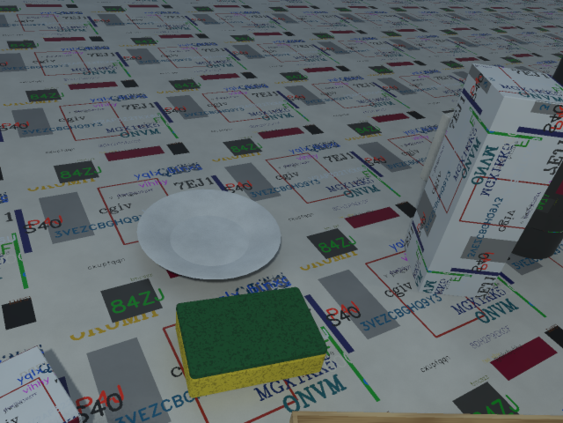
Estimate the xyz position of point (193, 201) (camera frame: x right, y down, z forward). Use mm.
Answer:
(-97, -11, 539)

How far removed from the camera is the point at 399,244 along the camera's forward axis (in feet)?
1.81

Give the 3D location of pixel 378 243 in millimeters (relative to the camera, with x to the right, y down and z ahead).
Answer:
(109, 36, 546)

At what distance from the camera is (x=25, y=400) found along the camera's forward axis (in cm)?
30.9

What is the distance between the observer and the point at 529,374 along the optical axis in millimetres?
427

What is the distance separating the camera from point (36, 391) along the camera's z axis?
0.32 meters

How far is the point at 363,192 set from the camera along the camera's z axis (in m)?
0.63

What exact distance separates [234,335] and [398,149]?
466 millimetres

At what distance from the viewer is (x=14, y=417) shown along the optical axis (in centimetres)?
29.9

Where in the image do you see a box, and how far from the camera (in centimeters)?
(489, 177), 41.1 centimeters

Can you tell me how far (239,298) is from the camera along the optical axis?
1.338 ft

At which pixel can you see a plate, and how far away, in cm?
[208,234], 50.9 cm

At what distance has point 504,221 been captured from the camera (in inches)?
17.29

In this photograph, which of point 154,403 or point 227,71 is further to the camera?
point 227,71

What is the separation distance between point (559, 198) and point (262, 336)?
35.6 cm

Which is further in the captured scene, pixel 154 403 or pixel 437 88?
pixel 437 88

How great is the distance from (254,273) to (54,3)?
93.7 centimetres

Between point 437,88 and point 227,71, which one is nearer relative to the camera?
point 227,71

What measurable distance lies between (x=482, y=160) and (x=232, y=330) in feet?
0.80

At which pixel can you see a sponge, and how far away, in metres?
(247, 340), 0.374 metres
